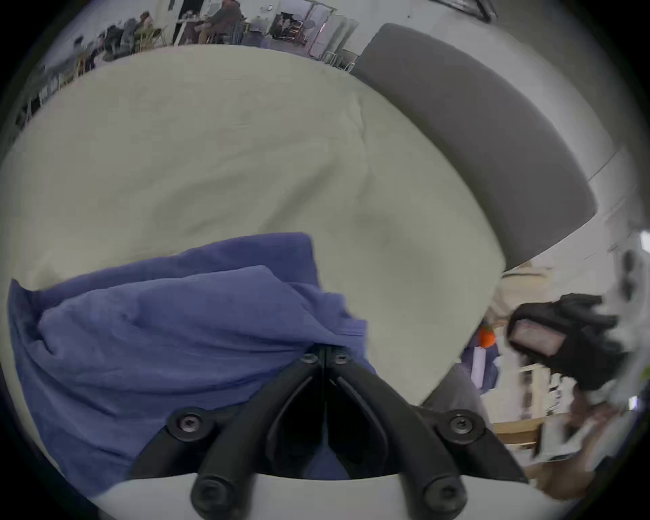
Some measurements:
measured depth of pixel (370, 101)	0.548m
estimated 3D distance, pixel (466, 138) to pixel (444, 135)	0.101m
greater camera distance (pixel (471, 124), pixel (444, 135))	pixel (444, 135)
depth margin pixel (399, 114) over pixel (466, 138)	0.144m
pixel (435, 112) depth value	0.593m
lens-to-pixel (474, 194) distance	0.578m
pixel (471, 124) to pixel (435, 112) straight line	0.179m
